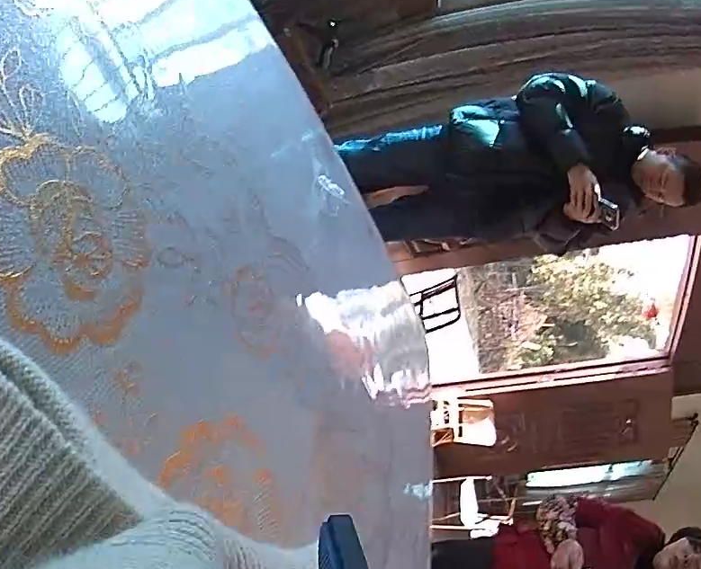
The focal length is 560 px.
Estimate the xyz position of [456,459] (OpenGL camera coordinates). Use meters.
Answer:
(0.858, -1.328, -4.090)

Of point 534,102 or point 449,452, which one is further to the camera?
point 449,452

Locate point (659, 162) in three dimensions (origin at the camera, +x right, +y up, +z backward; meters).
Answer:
(0.956, 0.416, -1.484)

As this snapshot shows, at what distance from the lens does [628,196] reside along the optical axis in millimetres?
1594

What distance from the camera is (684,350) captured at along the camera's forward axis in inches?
140.77

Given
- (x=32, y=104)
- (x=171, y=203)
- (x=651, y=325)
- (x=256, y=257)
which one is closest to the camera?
(x=32, y=104)

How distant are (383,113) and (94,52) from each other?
2.210m

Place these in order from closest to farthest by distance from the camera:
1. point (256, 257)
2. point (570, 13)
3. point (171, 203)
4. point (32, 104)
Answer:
point (32, 104), point (171, 203), point (256, 257), point (570, 13)

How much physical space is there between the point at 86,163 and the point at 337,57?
2.255 meters

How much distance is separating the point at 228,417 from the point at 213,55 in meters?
0.231

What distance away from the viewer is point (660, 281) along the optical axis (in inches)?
133.17

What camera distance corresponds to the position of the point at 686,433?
4.371 m

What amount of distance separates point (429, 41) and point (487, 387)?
2588 millimetres

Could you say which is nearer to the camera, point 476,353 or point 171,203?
point 171,203

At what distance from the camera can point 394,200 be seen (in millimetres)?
1737

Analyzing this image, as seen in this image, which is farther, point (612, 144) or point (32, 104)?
point (612, 144)

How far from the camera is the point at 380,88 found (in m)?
2.223

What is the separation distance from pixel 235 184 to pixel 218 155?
0.071 feet

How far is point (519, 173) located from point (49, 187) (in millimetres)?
1506

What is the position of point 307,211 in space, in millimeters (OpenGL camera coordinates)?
(-32, 57, -423)

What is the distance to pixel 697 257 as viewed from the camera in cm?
291.3

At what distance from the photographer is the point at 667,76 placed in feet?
6.783

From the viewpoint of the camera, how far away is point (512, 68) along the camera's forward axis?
2121mm
